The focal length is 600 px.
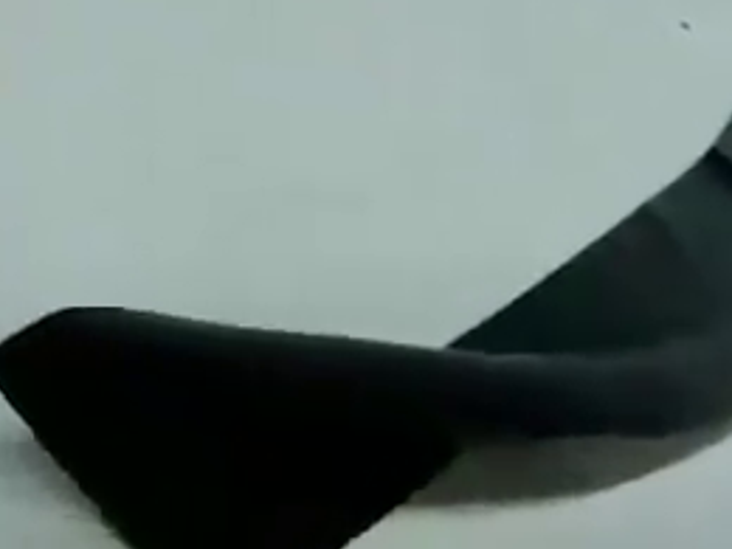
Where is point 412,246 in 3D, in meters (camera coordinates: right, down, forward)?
(0.015, -0.009, 0.195)

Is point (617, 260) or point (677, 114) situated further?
point (677, 114)

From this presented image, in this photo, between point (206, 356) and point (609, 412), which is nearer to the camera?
point (206, 356)

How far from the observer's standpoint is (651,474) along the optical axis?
0.165 meters

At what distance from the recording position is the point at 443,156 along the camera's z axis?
0.739 ft

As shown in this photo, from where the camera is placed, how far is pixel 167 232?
0.589 ft

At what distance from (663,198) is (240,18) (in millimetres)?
207

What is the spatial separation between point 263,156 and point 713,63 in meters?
0.346

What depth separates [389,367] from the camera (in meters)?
0.139

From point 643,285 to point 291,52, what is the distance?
17.2 cm

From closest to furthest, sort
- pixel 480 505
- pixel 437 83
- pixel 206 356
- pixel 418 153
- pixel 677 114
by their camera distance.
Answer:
1. pixel 206 356
2. pixel 480 505
3. pixel 418 153
4. pixel 437 83
5. pixel 677 114

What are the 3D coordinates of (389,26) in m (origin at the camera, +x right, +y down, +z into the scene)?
(0.016, -0.121, 0.278)

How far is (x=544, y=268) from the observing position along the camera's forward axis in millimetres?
202

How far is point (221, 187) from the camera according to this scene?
194mm

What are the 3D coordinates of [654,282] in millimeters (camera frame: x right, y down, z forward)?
(109, 2, 206)

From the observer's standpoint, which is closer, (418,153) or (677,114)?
(418,153)

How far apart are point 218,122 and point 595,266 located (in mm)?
147

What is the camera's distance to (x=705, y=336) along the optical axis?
195 millimetres

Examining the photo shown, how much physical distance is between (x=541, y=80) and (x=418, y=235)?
5.23 inches

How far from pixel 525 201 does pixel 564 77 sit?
0.344ft

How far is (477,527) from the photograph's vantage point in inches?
5.72

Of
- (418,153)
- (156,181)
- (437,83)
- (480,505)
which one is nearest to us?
(480,505)

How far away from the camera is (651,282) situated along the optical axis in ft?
0.674
